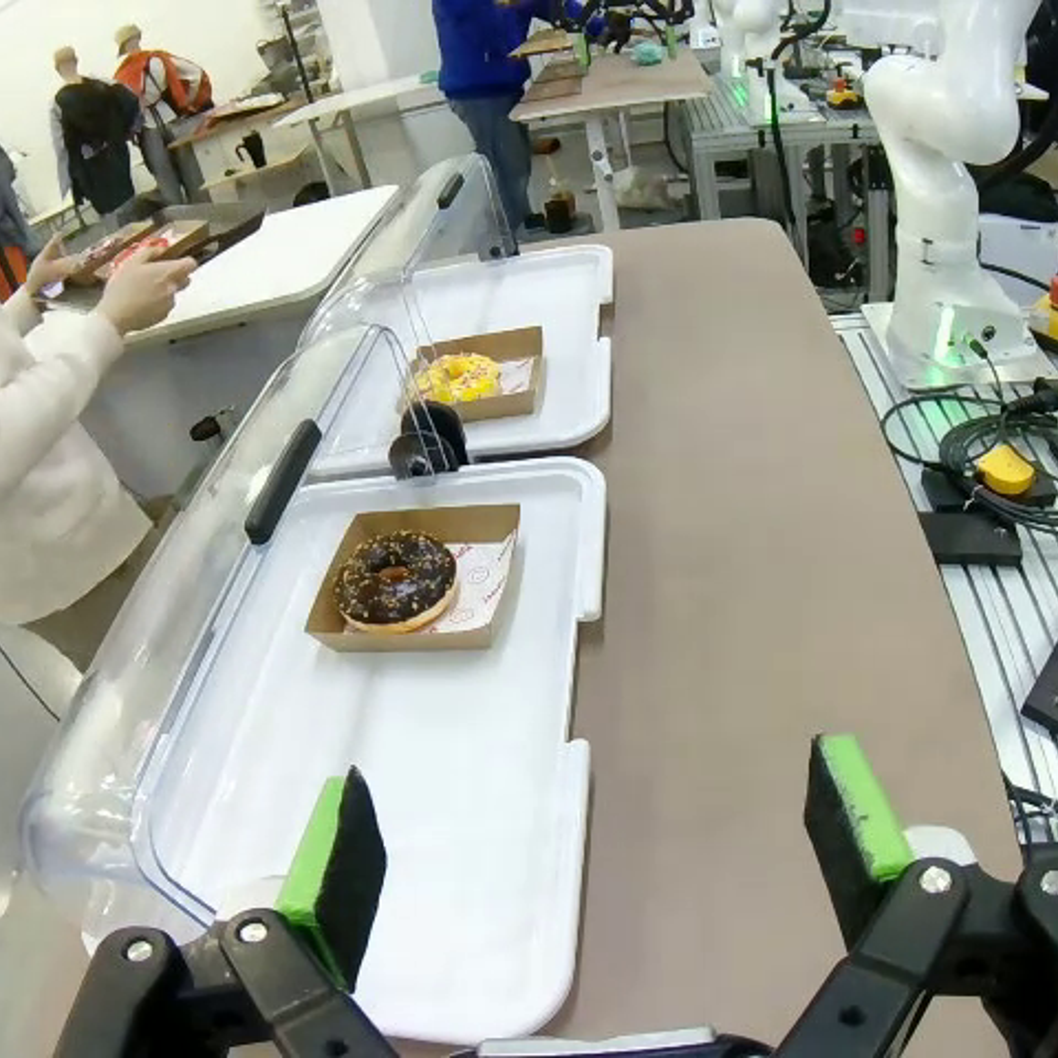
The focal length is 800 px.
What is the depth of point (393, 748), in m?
0.50
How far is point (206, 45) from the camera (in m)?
3.64
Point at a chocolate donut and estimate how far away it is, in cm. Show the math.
Position in the image: (395, 585)
Opposite edges: (336, 583), (455, 583)
Apparent size = 455 − 336 = 119 px
Actual size ≈ 9.0 cm
Distance = focal length × actual size ÷ apparent size = 800 × 9.0 ÷ 119 = 60.5 cm
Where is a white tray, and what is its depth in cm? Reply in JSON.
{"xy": [463, 750], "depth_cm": 48.7}
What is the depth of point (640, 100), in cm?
213.0
